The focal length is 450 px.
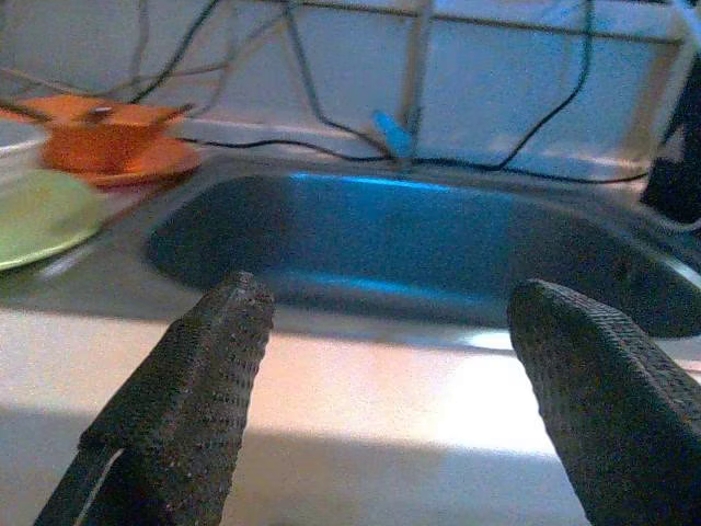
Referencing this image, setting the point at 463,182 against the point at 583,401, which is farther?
the point at 463,182

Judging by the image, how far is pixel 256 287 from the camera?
10.0 cm

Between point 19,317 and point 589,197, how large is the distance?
0.60 m

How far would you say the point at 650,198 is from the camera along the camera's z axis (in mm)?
532

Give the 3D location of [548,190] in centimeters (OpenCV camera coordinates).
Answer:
(25.7, -9.6, 58.4)

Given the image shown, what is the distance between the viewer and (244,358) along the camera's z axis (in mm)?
89

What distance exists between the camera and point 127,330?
22.5 cm

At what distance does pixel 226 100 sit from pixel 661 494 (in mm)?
644

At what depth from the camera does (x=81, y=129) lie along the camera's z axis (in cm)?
40.7

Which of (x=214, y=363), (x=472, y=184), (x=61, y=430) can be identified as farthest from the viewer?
(x=472, y=184)

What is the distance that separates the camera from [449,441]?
17.7cm

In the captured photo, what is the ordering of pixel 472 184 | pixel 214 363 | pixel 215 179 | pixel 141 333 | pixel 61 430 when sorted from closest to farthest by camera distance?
pixel 214 363 < pixel 61 430 < pixel 141 333 < pixel 215 179 < pixel 472 184

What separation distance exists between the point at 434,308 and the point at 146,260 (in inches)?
15.62

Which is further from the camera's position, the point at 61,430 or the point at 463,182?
the point at 463,182

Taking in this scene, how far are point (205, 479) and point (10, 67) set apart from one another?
0.75 m

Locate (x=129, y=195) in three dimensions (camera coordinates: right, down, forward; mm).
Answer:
(-209, -63, 412)

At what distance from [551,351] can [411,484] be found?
0.415 ft

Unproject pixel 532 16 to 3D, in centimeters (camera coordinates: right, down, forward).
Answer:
(22.2, -30.5, 54.6)

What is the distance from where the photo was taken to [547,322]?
86 millimetres

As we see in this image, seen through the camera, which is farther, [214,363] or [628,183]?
[628,183]

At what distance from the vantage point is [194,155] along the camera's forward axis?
0.52m

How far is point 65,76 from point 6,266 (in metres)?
0.47

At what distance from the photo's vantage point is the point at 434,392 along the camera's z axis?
7.91 inches
